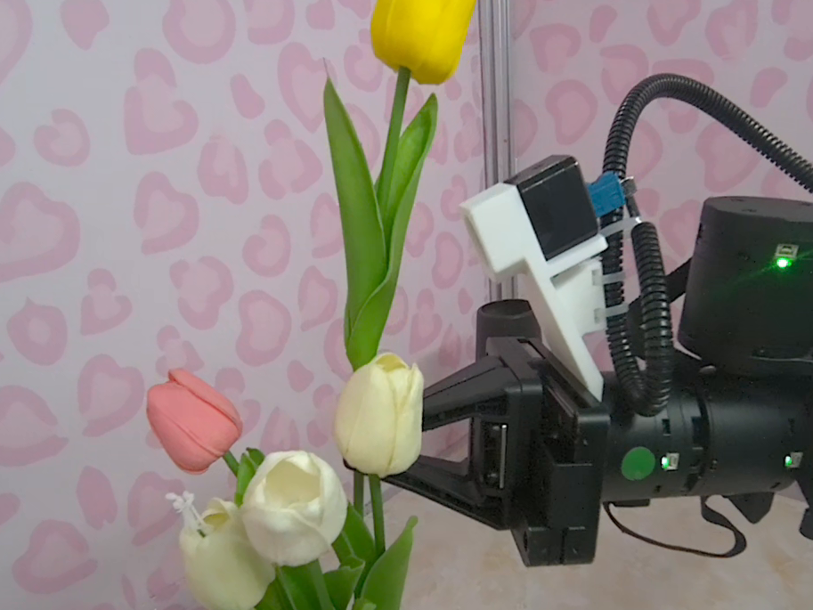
The real-world width of the pink tulip @ column 195, row 419 is close to four centimetres.
